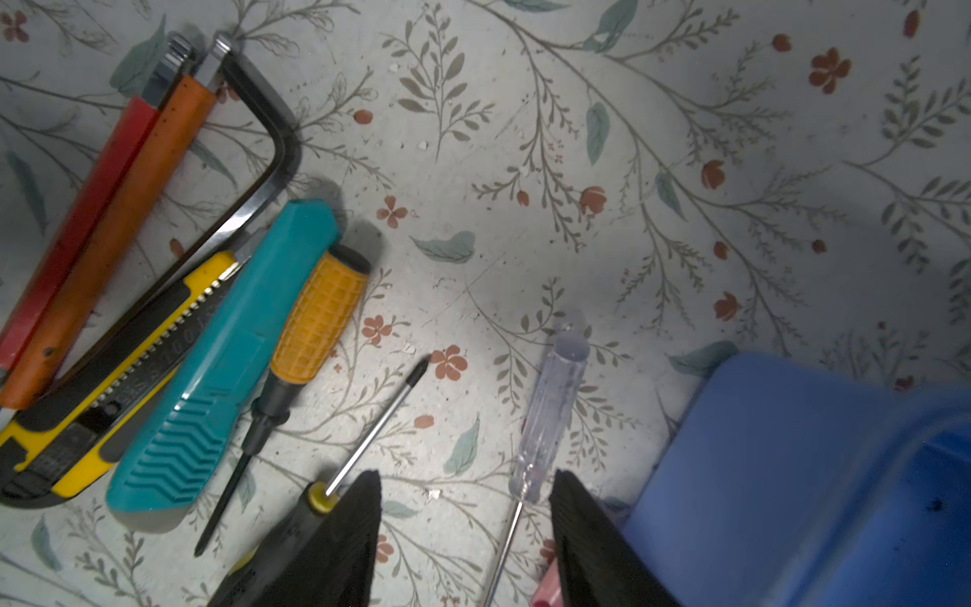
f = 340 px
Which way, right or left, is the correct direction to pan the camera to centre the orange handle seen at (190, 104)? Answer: left
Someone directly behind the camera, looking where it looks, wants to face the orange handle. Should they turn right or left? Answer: left
